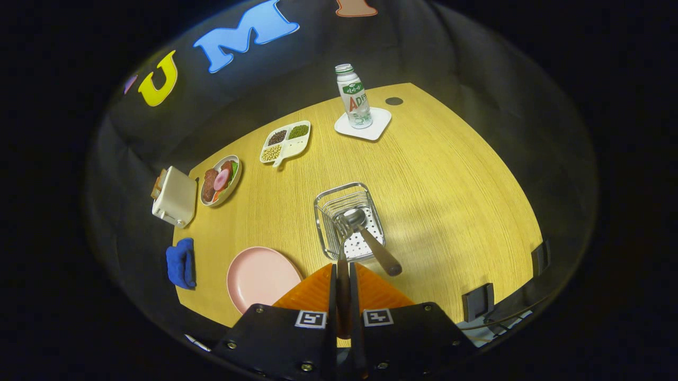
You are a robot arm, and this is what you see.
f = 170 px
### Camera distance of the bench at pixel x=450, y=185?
around 274 mm

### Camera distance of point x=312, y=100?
around 558 mm

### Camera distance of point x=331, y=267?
around 132 mm

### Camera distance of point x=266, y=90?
around 472 mm

